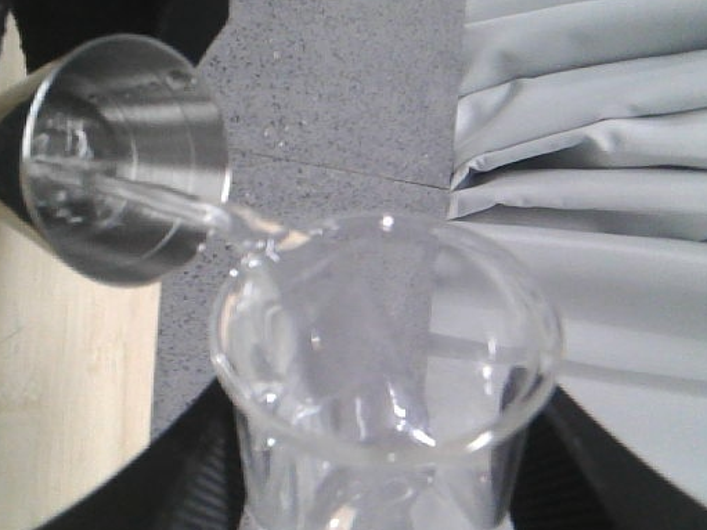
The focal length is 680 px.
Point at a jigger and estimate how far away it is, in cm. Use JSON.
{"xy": [121, 108], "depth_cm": 12.9}
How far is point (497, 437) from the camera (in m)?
0.100
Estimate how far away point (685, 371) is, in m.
0.532
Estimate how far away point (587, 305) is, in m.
0.557
